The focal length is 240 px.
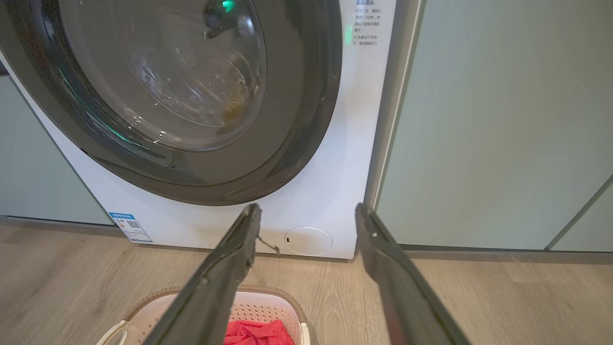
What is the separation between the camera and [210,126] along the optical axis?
15.83 inches

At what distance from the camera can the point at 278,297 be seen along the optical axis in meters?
0.396

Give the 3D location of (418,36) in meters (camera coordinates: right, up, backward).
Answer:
(0.145, 0.173, -0.299)

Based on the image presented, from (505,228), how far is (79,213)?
1.024m

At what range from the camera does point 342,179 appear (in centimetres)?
42.8

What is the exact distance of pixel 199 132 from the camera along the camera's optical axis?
40.7cm

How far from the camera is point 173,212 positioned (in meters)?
0.525

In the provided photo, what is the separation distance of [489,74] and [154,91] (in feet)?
1.669

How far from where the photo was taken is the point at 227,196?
41.7cm

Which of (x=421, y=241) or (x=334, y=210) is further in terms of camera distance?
(x=421, y=241)

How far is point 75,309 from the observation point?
20.42 inches

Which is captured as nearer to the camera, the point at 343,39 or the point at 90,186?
the point at 343,39

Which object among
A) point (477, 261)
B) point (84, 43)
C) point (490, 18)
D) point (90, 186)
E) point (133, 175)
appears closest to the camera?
point (490, 18)

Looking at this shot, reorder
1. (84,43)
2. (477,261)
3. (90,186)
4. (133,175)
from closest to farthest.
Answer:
(84,43), (133,175), (90,186), (477,261)

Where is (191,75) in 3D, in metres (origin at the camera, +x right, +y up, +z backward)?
(-0.175, 0.148, -0.361)

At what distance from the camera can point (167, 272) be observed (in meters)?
0.592

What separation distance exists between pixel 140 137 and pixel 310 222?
1.169 ft

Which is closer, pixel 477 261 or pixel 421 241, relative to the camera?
pixel 421 241

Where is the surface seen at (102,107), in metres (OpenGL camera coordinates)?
(-0.338, 0.106, -0.382)

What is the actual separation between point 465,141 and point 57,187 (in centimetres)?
87.0

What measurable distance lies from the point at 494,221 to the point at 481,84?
312 millimetres

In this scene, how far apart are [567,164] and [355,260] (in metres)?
0.465

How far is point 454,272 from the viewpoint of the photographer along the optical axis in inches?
22.60
